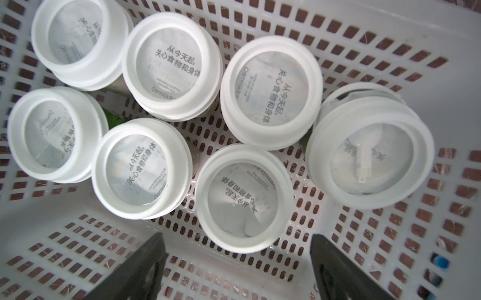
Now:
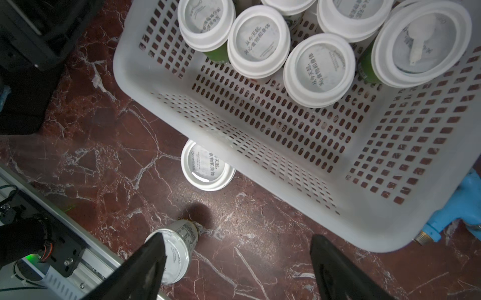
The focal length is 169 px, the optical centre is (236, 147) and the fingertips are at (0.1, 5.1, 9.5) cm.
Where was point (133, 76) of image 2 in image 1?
out of view
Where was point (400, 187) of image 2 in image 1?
out of view
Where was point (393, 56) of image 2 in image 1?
[333, 177]
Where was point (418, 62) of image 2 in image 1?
[369, 178]
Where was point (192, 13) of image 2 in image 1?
[42, 132]
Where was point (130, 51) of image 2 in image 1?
out of view
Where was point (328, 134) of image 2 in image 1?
[281, 234]
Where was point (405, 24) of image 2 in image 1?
[341, 138]
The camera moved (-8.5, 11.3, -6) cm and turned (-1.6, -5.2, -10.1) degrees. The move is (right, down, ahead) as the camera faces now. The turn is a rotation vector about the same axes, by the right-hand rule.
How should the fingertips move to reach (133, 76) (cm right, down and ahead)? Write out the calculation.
Match in image 1: out of view, so can't triangulate
Estimated depth ≈ 20.0 cm
Right of the camera ≈ -12.1 cm
Down from the camera ≈ -7.9 cm
Offset = (right, down, depth) − fingertips = (-12.1, -7.9, 20.0) − (0.1, 5.1, 9.5) = (-12.2, -13.0, 10.5) cm
Between the fingers? no
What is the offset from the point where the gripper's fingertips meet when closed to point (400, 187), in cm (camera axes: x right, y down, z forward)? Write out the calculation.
Match in image 1: out of view, so can't triangulate
Estimated depth ≈ 16.6 cm
Right of the camera ≈ 16.2 cm
Down from the camera ≈ 3.7 cm
Offset = (right, down, depth) − fingertips = (16.2, 3.7, 16.6) − (0.1, 5.1, 9.5) = (16.1, -1.4, 7.1) cm
Between the fingers? no
